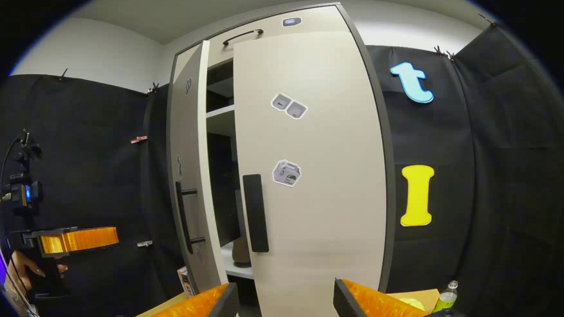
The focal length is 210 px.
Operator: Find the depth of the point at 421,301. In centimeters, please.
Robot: Looks like 46.4 cm.
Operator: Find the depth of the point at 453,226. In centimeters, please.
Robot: Looks like 74.7 cm.
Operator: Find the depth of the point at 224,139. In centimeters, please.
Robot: Looks like 76.4 cm.
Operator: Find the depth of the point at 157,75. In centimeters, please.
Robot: Looks like 133.6 cm.
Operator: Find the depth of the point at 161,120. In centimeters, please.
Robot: Looks like 112.6 cm.
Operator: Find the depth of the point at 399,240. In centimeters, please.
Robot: Looks like 86.0 cm.
